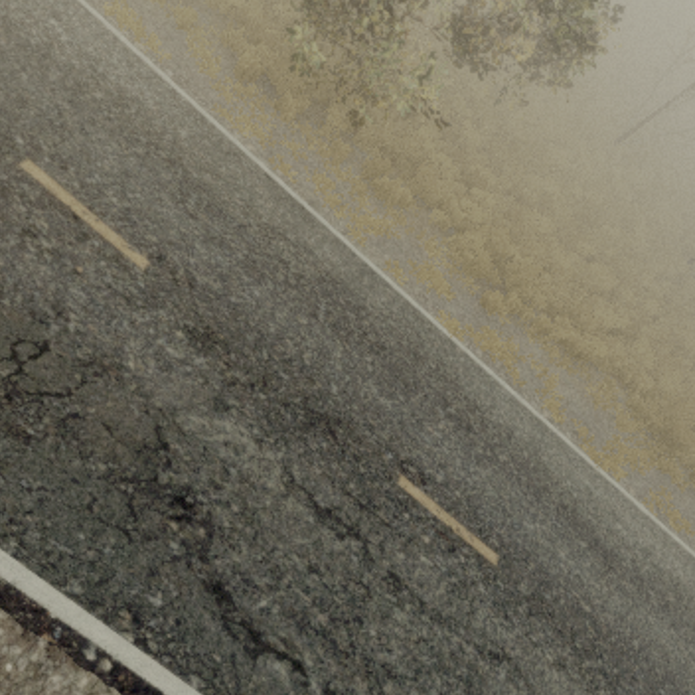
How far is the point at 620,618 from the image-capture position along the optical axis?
9696mm

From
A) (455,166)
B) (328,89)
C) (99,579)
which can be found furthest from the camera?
(455,166)

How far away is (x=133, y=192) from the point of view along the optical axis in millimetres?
7699

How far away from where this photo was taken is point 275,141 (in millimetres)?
10781

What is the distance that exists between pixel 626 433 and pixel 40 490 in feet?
39.5

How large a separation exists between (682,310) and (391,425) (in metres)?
13.7

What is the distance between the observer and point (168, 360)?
21.9ft

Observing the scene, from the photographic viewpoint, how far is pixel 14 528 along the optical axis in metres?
4.80

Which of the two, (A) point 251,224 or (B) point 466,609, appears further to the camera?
(A) point 251,224

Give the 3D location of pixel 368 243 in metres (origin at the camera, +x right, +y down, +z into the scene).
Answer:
(0.26, -1.75, 11.25)

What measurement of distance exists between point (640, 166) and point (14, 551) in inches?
1092

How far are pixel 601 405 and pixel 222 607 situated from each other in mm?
10233

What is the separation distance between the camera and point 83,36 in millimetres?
8810

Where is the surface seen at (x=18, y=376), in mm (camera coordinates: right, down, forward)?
(-3067, 266, 5458)

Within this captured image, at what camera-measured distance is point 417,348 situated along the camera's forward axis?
10106 millimetres

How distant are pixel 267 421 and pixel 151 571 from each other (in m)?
2.29

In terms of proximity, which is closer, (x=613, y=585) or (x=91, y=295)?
(x=91, y=295)

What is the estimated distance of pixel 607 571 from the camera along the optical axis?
1014 cm

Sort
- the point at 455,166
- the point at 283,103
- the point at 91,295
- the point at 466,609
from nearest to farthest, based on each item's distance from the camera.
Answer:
the point at 91,295
the point at 466,609
the point at 283,103
the point at 455,166

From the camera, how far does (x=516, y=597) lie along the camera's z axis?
8402 millimetres

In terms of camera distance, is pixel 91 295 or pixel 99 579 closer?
pixel 99 579

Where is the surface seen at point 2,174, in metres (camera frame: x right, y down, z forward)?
(-3.76, -1.88, 6.50)

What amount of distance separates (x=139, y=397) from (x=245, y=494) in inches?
59.1
